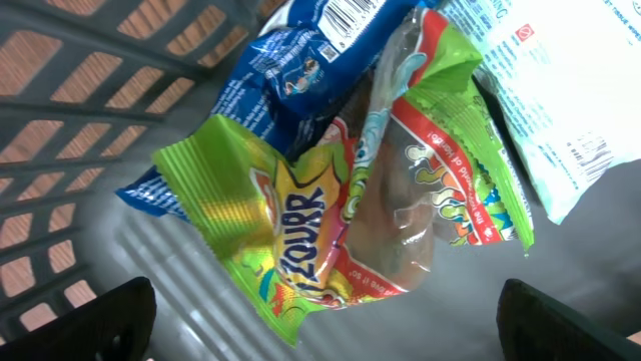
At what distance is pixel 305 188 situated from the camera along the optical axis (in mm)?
116

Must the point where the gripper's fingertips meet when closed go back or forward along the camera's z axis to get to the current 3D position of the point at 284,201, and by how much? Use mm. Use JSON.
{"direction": "forward", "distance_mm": 21}

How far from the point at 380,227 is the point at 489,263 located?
93 millimetres

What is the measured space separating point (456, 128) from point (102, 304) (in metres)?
0.120

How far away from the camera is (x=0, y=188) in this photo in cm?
13.4

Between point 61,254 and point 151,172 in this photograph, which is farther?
point 61,254

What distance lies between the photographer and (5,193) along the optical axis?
0.453 feet

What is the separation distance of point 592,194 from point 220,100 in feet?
0.625

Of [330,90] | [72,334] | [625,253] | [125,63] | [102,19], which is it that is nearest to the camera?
[72,334]

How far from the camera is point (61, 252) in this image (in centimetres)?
18.6

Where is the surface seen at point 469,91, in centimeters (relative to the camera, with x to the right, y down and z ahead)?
(5.4, -3.3, 12.0)

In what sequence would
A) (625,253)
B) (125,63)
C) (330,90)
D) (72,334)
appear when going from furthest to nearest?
1. (625,253)
2. (330,90)
3. (125,63)
4. (72,334)

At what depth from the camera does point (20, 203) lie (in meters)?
0.151

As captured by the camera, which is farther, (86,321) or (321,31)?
(321,31)

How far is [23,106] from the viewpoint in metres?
0.106

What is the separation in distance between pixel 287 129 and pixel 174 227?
0.345 feet

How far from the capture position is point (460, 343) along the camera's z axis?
7.61 inches

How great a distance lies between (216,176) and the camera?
0.109 meters

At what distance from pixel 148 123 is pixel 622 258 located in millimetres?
258

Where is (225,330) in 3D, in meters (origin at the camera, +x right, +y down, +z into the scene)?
(-0.064, 0.099, 0.215)

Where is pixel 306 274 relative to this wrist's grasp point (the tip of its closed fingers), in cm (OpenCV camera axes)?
(-0.4, -0.1, 2.0)

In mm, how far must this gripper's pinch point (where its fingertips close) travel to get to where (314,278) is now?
21

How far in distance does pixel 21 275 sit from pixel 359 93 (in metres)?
0.194

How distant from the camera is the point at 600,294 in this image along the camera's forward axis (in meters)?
0.175

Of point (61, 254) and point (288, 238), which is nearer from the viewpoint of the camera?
point (288, 238)

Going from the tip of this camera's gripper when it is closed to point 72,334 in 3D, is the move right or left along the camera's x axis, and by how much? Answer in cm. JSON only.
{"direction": "left", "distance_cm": 5.0}

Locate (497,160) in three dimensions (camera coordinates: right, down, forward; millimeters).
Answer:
(66, -8, 122)
